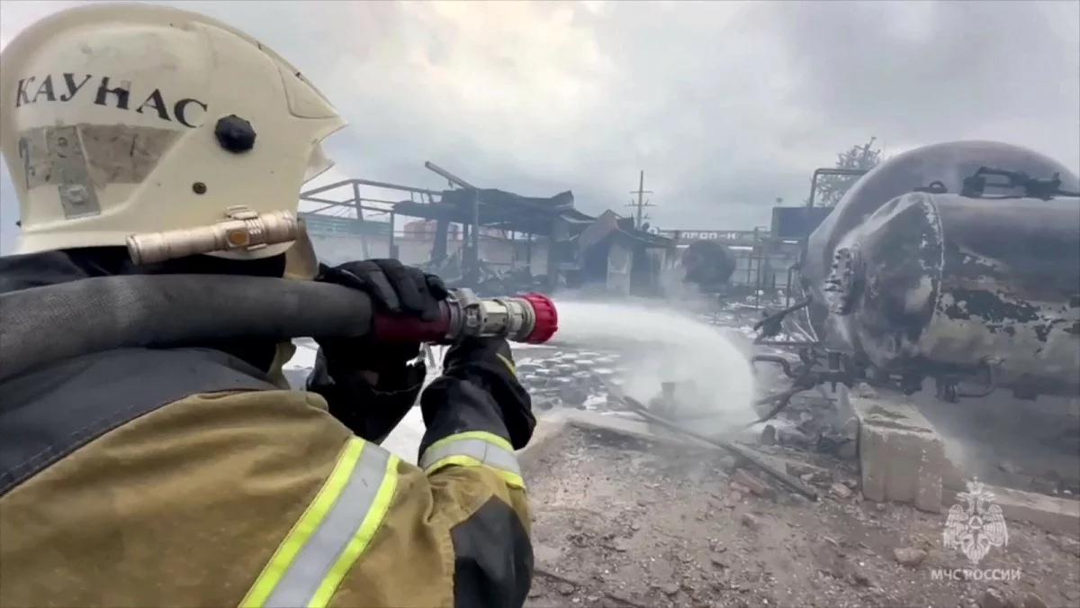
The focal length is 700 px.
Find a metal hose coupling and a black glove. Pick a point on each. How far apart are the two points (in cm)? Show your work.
Metal hose coupling: pixel (475, 319), depth ≈ 82.2 cm
Black glove: pixel (371, 364), depth ≈ 86.7 cm
Difference in the image plane ≈ 14.6 cm
Depth difference = 86.7 - 82.2 = 4.5 cm
Distance = sqrt(difference in the image plane^2 + depth difference^2) = sqrt(14.6^2 + 4.5^2) = 15.3 cm
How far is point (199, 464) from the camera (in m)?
0.497
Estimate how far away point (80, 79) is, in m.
0.628
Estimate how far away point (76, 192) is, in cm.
63.2
